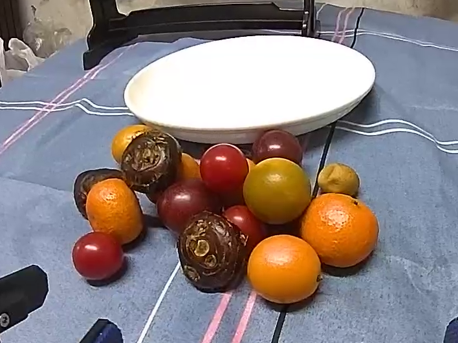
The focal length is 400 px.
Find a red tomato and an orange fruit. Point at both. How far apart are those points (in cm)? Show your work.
Red tomato: pixel (98, 258), depth ≈ 21.7 cm
Orange fruit: pixel (281, 263), depth ≈ 20.3 cm
Gap in the image plane ≈ 11.0 cm
Depth gap = 21.7 − 20.3 = 1.4 cm
Total distance = √(gap in the image plane² + depth gap²) = √(11.0² + 1.4²) = 11.1 cm
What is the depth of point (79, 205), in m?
0.272
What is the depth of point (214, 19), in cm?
54.7
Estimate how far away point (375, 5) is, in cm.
109.8
